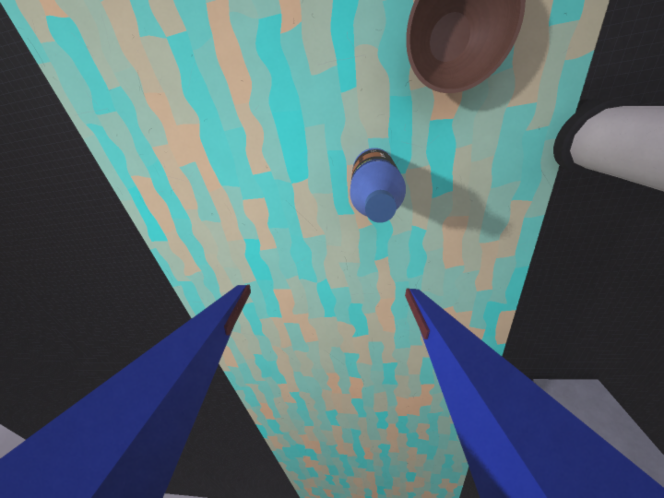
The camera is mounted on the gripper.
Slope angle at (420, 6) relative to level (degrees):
61
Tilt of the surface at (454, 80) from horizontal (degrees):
56
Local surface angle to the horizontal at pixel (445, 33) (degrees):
0
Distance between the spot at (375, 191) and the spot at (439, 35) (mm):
224
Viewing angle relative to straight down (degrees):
31
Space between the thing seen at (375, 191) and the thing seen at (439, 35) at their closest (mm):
85
